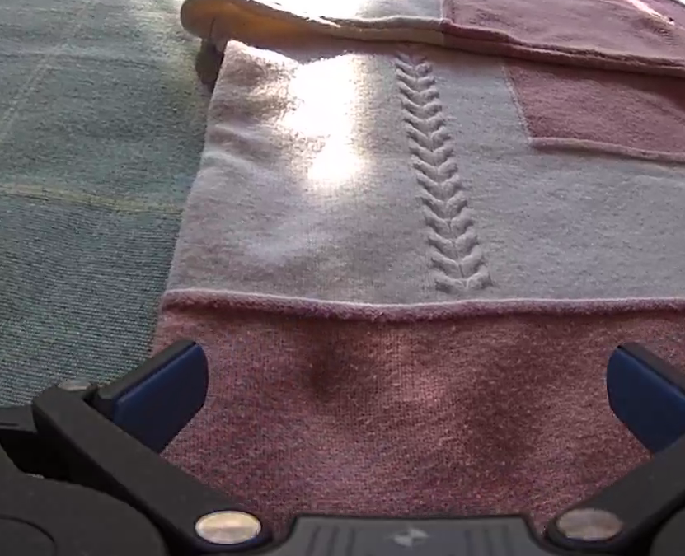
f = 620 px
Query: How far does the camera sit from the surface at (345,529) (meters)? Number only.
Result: 0.063
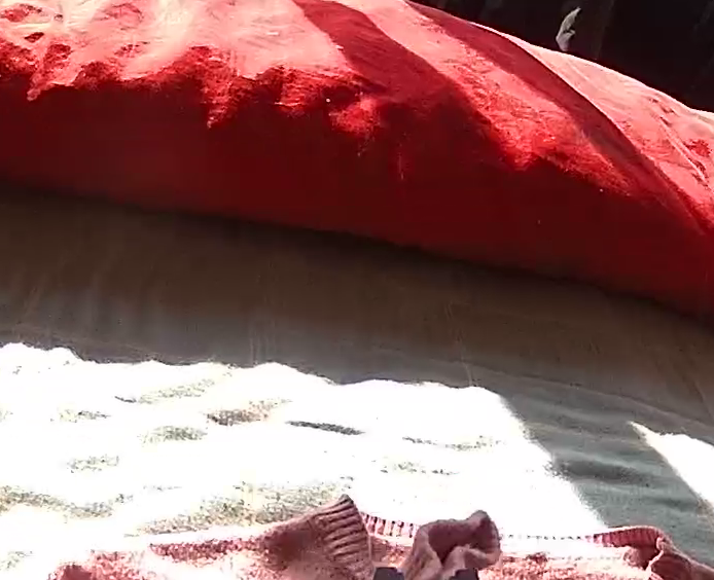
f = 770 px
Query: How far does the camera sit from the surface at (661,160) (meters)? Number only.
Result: 0.772
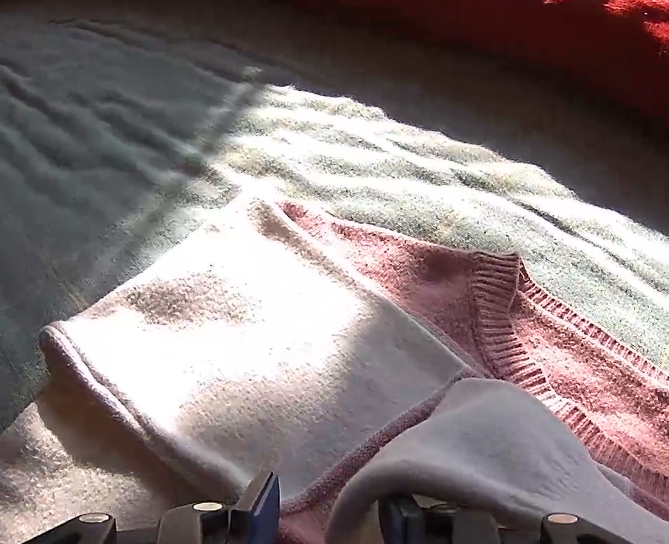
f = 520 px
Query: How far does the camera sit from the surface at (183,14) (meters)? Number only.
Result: 0.594
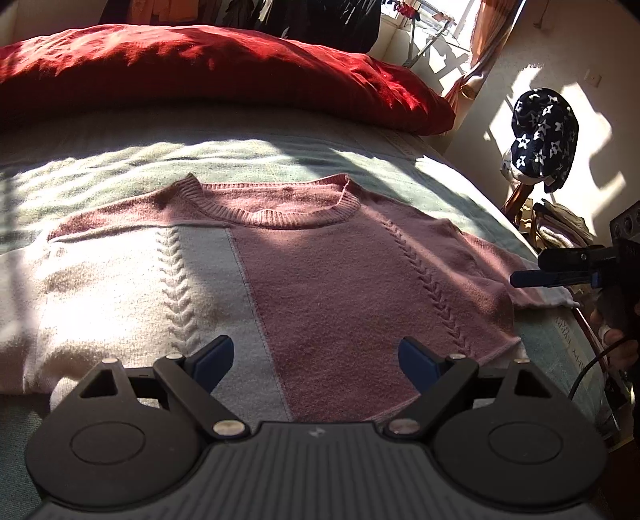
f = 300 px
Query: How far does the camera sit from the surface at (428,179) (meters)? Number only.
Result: 0.575
